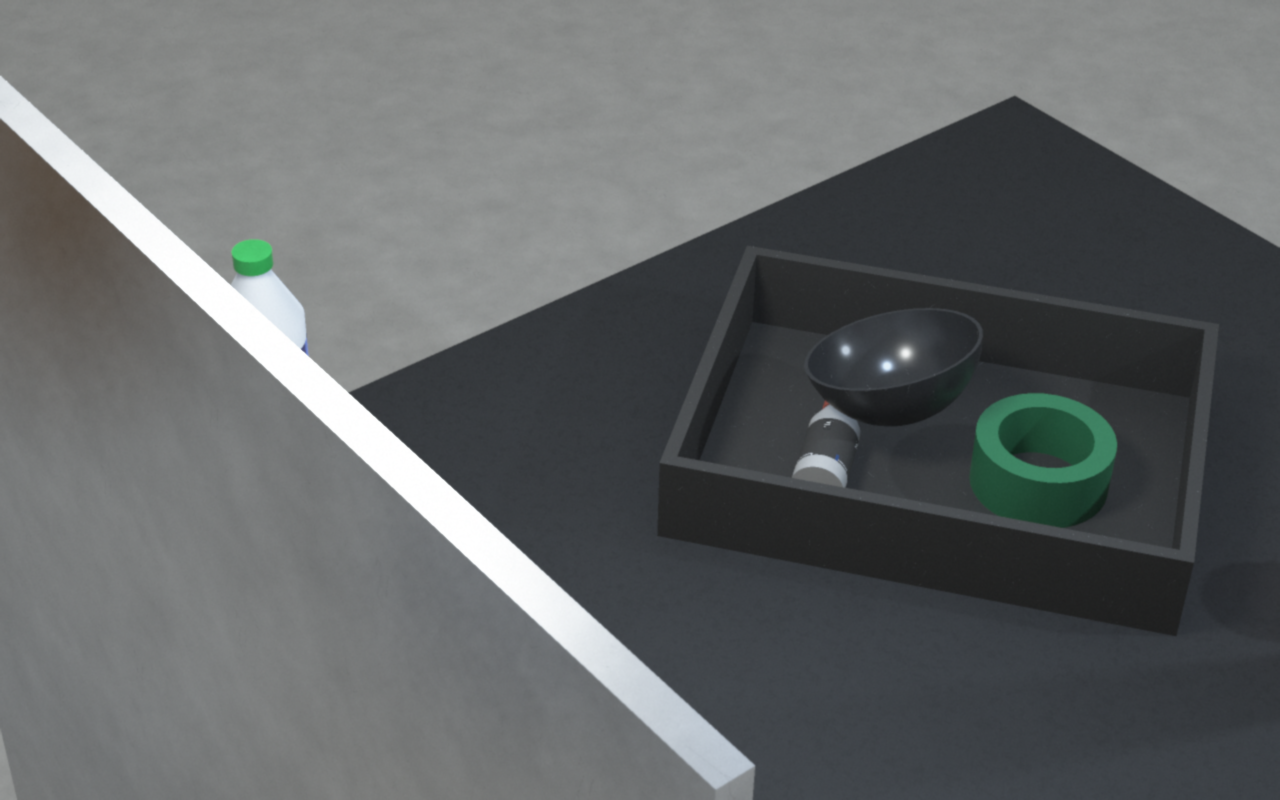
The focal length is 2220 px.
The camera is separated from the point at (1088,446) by 5.8 ft.
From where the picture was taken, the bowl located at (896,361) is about 6.0 ft away.
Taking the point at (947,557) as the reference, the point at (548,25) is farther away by 8.0 ft.
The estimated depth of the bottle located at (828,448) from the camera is 5.7 ft.
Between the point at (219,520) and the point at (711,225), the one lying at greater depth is the point at (711,225).
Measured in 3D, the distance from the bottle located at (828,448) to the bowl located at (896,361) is 0.4 ft.
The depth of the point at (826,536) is 5.5 ft.
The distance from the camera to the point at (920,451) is 5.9 ft.
